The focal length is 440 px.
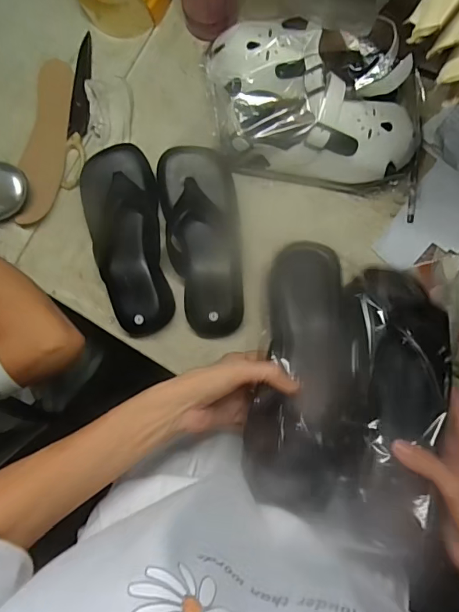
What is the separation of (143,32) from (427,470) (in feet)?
2.076

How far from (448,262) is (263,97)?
0.309 m

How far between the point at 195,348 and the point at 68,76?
16.19 inches

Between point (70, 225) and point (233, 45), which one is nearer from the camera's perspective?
point (233, 45)

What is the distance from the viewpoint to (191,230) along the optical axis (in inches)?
21.84

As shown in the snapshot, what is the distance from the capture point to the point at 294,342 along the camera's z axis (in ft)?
1.336

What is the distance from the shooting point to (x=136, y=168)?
0.569m

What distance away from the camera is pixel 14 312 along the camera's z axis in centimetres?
46.3

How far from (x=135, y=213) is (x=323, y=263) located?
0.846 feet

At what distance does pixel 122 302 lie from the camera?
55.5cm

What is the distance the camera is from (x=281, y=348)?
0.406 meters

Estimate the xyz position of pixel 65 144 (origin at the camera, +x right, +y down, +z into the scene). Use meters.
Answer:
(-0.224, -0.220, 0.607)

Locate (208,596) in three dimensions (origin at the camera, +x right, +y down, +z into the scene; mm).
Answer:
(-10, 136, 207)

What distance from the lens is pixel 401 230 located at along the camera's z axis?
0.587 metres

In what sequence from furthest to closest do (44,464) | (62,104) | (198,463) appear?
1. (62,104)
2. (198,463)
3. (44,464)

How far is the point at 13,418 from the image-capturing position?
0.822 meters

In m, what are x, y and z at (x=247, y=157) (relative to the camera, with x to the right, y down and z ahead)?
(0.022, -0.186, 0.556)

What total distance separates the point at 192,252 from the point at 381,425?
0.303 metres

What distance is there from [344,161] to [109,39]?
373mm

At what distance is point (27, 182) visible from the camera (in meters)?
0.600

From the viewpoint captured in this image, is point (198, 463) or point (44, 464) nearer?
point (44, 464)

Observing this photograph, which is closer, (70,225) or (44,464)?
(44,464)

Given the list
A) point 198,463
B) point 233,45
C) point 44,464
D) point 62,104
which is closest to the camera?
point 44,464
